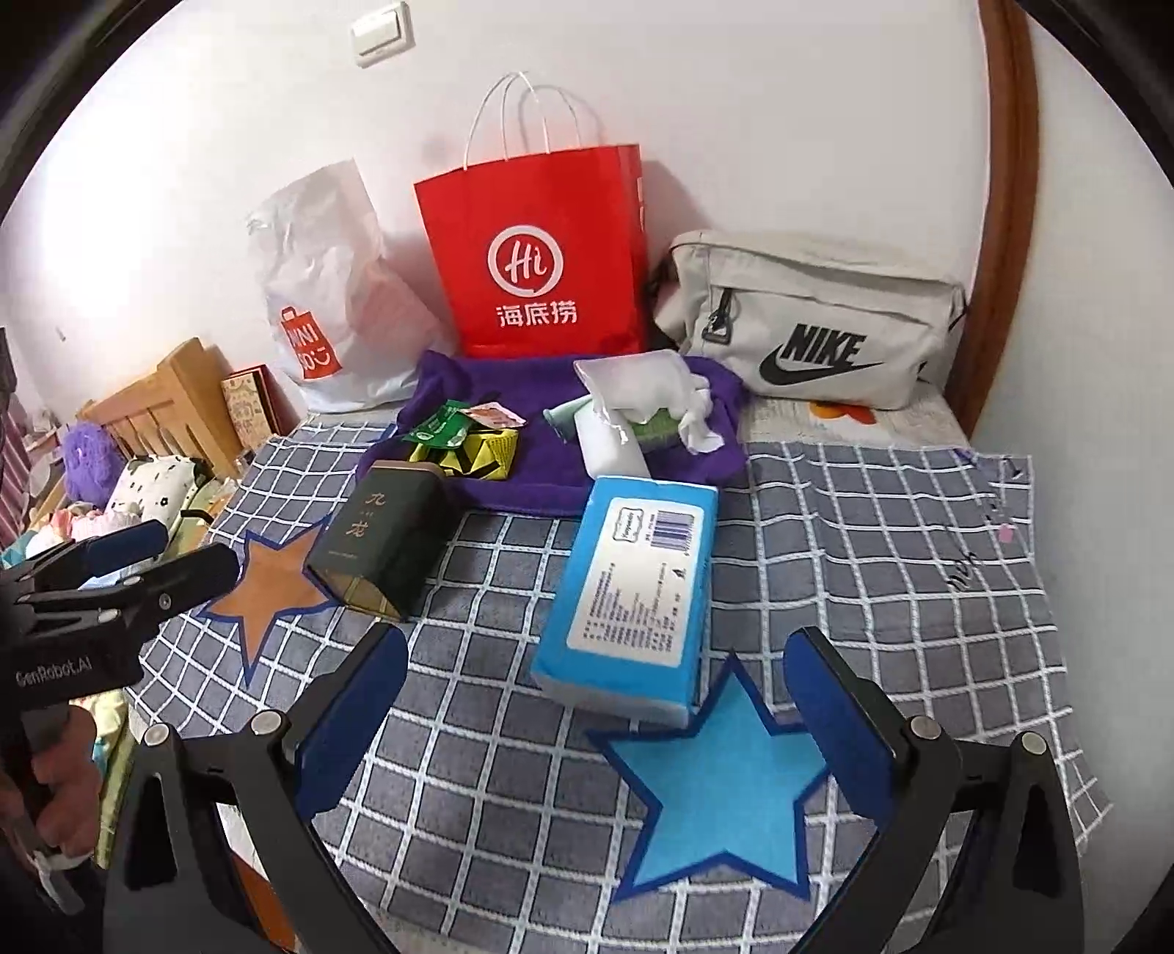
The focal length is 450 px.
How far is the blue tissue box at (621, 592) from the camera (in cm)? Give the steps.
Real span ≈ 8.9 cm
Opposite edges: (561, 581), (708, 609)
Apparent span = √((708 - 561)² + (609 - 581)²) = 150 px
Distance from the camera = focal length × real span / apparent span = 450 × 8.9 / 150 = 26.7 cm
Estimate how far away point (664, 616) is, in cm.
24.8
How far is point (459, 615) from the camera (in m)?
0.32
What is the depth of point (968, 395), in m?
0.50
